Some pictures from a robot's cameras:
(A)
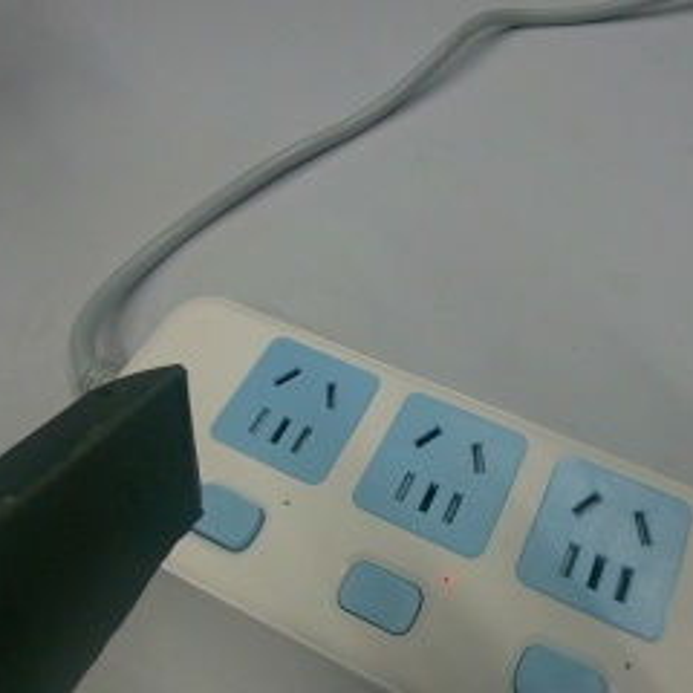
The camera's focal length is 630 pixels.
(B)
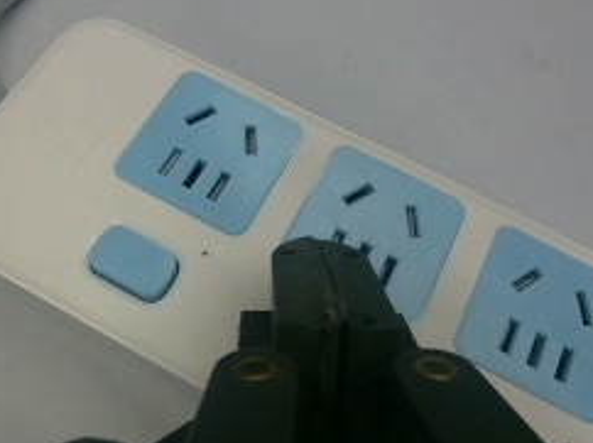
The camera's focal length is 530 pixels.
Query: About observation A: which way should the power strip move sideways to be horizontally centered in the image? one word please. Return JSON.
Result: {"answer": "left"}
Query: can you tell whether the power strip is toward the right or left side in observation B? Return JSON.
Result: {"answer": "left"}
